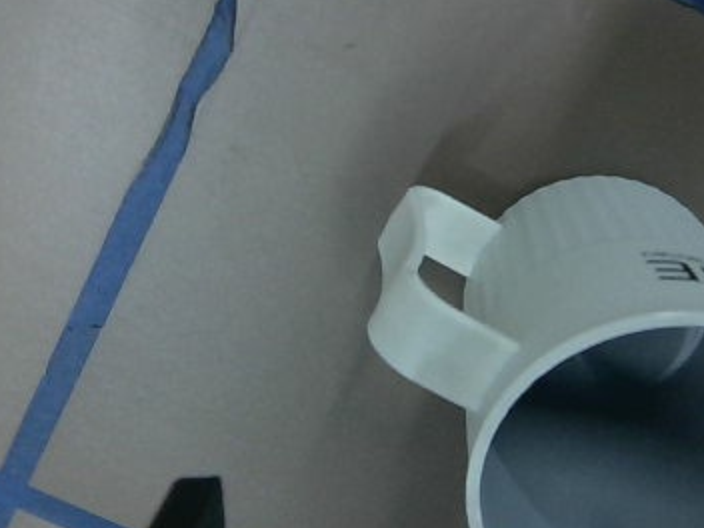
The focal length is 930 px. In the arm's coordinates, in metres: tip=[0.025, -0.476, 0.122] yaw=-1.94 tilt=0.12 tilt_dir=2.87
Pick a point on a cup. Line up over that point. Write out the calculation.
Cup: pixel (647, 405)
Where the gripper would land: (489, 432)
Offset right in the picture ≈ 0.054 m
Offset up in the picture ≈ -0.041 m, after correcting for the viewing angle (in raw pixels, the point is above the landing spot)
Picture right, in the arm's axes = (cos(yaw), sin(yaw)) = (cos(-1.94), sin(-1.94)) = (-0.361, -0.933)
Picture up, in the arm's axes = (-sin(yaw), cos(yaw)) = (0.933, -0.361)
Move = offset right × picture right + offset up × picture up = 0.054 × (-0.361, -0.933) + (-0.041) × (0.933, -0.361) = (-0.058, -0.036) m
Goal = tip + move = (0.025, -0.476) + (-0.058, -0.036) = (-0.033, -0.512) m
Length of the move = √((-0.058)² + (-0.036)²) = 0.068 m
Lined up before moving (within 0.02 m)? 0.068 ≥ 0.02, so no
